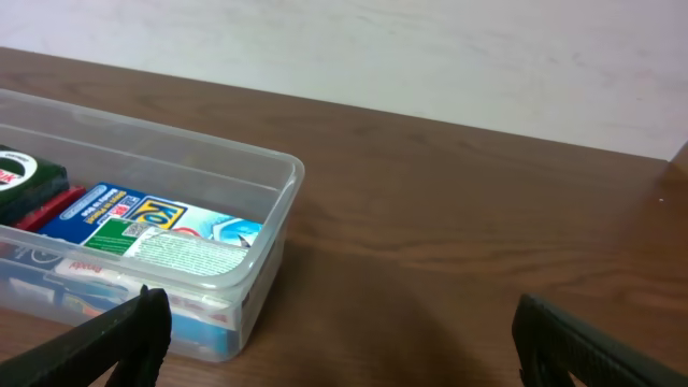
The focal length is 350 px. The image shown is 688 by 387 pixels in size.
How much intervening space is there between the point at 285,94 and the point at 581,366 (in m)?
0.582

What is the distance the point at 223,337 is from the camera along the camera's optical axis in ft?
0.707

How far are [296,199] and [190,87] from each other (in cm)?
32.8

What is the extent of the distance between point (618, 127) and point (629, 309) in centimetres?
38.6

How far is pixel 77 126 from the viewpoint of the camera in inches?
10.89

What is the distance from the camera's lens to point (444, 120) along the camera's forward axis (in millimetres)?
593

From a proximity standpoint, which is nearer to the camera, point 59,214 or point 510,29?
point 59,214

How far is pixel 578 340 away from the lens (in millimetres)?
70

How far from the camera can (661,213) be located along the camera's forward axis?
1.500 feet

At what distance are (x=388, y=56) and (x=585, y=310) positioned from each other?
0.420 metres

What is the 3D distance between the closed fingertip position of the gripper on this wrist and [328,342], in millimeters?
175

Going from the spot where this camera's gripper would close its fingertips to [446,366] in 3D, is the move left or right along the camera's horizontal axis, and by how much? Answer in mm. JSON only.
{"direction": "right", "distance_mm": 76}

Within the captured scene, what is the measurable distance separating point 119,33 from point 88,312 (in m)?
0.522

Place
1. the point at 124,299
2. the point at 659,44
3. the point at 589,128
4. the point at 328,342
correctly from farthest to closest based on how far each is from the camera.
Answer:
the point at 589,128 > the point at 659,44 > the point at 328,342 > the point at 124,299

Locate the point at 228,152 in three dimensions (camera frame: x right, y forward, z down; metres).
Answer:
(-0.088, 0.274, -0.031)

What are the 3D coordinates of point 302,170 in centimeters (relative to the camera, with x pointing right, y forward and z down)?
(-2.9, 26.4, -1.6)

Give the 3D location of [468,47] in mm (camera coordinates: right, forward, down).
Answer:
(192, 524, -218)

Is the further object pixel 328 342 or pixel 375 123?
pixel 375 123

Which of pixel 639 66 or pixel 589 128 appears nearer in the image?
pixel 639 66

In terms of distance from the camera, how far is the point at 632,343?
285 millimetres

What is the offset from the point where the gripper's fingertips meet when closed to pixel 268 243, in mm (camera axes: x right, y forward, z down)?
(-42, 109, -5)

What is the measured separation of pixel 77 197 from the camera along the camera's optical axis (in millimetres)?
288

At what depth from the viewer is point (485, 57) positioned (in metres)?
0.529

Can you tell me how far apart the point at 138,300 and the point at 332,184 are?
33.1 cm

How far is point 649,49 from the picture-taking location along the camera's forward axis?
19.78 inches

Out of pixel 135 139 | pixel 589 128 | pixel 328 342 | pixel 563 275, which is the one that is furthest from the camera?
pixel 589 128

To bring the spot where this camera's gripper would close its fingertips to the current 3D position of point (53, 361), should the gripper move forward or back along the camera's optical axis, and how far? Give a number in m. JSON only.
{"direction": "back", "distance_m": 0.036}
